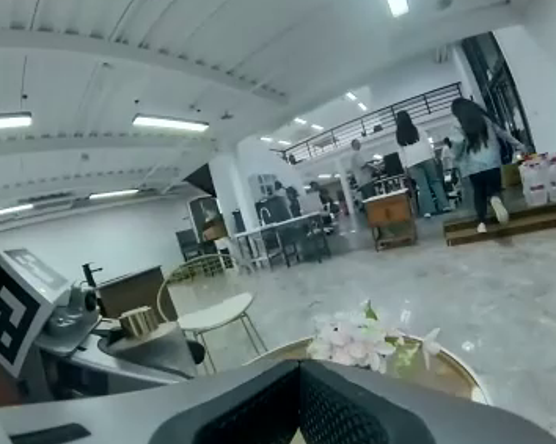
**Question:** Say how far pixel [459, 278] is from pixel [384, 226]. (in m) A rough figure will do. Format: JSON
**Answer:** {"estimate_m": 1.92}

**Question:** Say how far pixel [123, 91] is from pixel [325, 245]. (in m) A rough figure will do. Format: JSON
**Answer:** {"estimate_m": 3.72}

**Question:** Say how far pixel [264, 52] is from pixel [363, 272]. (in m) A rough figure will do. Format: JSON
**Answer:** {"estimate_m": 2.96}

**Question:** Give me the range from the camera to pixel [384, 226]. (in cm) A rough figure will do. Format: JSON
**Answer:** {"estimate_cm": 342}

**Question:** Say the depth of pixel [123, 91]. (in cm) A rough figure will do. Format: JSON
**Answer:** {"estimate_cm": 256}

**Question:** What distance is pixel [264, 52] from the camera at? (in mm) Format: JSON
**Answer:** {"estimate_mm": 2710}

